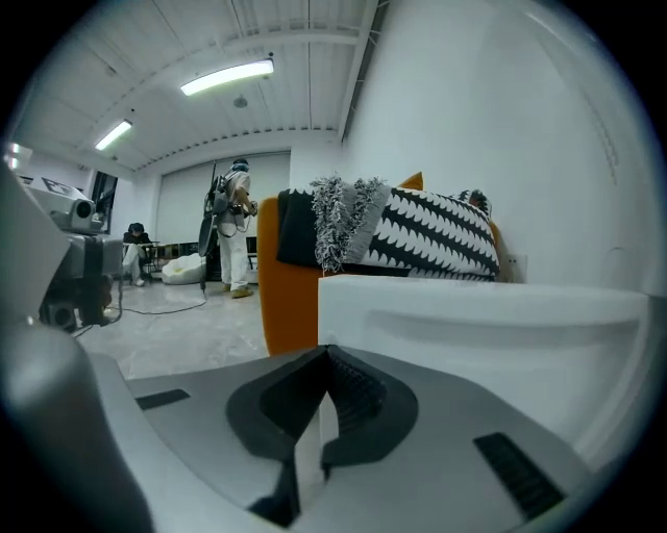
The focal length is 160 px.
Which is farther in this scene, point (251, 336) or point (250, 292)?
point (250, 292)

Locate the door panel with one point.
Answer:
(491, 311)

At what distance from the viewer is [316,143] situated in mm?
2625

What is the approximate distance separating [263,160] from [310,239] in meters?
3.541

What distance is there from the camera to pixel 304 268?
28.9cm

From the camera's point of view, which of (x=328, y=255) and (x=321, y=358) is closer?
(x=321, y=358)

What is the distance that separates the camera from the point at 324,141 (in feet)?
8.621

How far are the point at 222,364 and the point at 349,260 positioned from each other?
0.633 meters

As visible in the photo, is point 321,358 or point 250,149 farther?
point 250,149

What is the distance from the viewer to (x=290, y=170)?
2.629 meters

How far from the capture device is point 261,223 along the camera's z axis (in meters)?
0.303

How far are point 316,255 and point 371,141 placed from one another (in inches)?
71.66

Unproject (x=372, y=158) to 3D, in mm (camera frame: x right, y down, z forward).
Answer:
(423, -1120, 1416)

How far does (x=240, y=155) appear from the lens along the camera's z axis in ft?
8.672

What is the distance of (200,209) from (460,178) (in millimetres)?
4060

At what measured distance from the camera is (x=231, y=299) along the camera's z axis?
1340 mm

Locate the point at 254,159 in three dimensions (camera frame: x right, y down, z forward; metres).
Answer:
(-1.602, -2.236, 2.724)

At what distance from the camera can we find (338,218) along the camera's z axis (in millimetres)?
251
